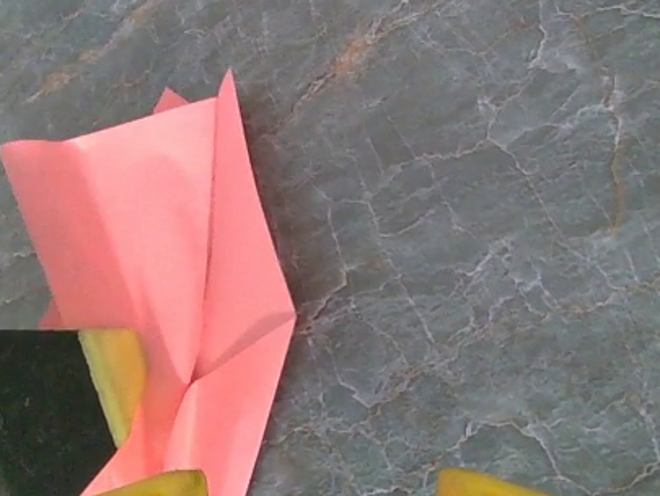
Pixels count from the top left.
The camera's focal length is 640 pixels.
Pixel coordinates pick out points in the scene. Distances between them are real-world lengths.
| dist point [108, 227] to point [305, 359] | 0.090 m. |
| dist point [514, 141] to point [372, 54] | 0.059 m. |
| dist point [377, 25] to point [258, 191] | 0.068 m. |
